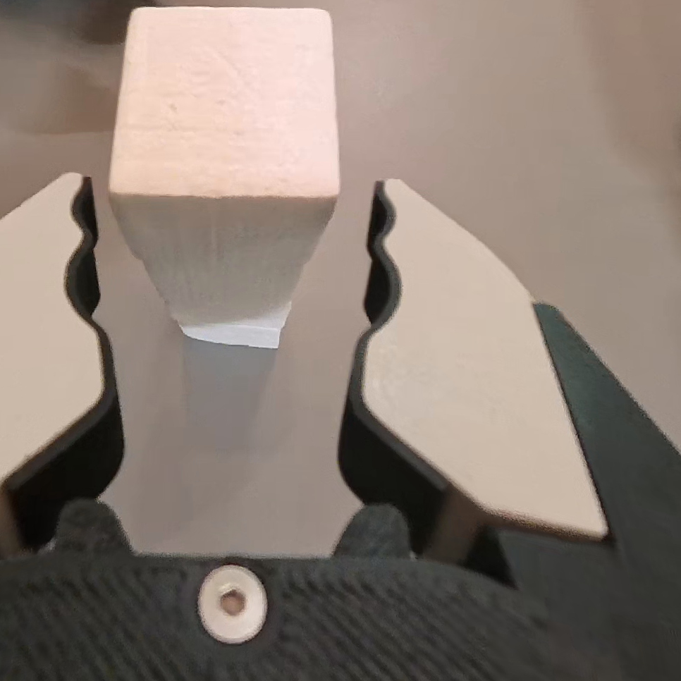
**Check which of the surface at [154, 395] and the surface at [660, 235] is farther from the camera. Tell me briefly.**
The surface at [660, 235] is the farther one.

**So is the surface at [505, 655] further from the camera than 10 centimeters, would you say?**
No.

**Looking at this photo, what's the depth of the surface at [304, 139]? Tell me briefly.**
Maybe 10.8 centimeters.

